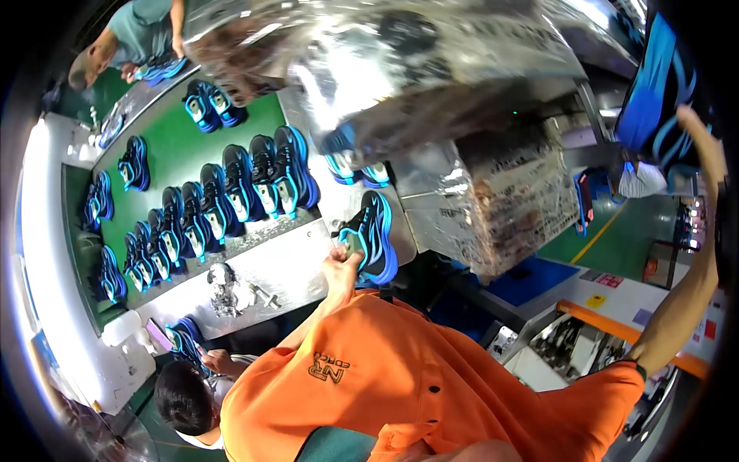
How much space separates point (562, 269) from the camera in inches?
43.04

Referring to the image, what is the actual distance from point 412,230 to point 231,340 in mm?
867

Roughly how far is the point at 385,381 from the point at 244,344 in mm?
886

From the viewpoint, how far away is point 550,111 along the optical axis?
35.1cm

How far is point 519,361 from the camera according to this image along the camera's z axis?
2.883ft

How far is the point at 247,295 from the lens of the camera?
694 millimetres

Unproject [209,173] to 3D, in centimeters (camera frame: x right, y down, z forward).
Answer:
(-53.1, -20.4, 62.9)

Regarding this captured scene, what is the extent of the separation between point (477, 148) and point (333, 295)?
0.378m

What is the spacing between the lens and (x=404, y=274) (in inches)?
63.89

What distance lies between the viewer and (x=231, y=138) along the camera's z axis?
26.98 inches

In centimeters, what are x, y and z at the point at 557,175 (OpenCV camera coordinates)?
(38.9, -12.5, 36.9)

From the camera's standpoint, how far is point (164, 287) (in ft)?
2.232

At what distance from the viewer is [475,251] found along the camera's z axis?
399 mm

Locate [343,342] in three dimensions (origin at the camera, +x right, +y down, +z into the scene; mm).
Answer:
(-33, 133, 271)

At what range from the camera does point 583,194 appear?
1.180 meters
